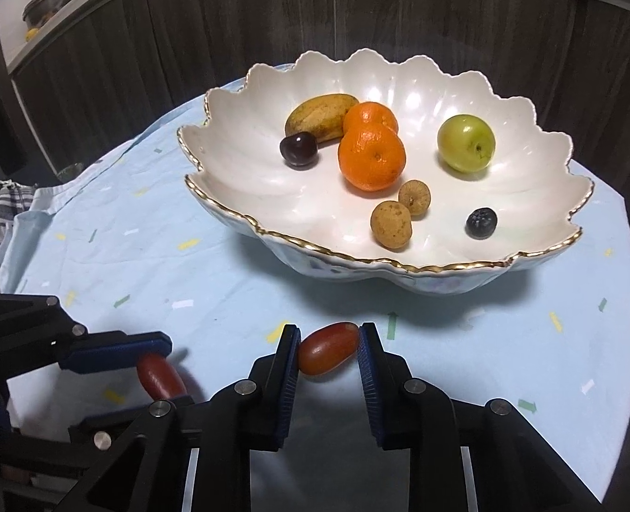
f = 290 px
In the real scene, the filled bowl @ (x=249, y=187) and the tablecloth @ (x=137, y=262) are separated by 100 millimeters, point to point.
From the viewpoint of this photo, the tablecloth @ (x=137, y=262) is 183 millimeters away.
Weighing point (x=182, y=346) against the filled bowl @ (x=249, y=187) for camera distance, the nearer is point (x=182, y=346).
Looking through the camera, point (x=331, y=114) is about 219 millimeters away.
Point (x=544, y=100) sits 372 millimeters from the camera.
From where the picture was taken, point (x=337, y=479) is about 100 millimeters away.
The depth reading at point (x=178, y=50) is 453 millimeters.
